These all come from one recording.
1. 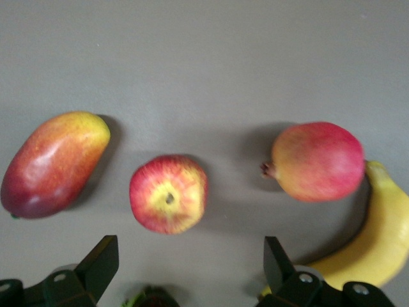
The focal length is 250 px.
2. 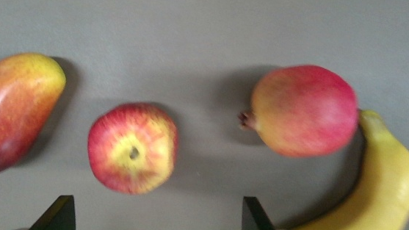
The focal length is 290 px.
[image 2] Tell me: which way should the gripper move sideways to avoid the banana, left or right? left
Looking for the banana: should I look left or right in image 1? right
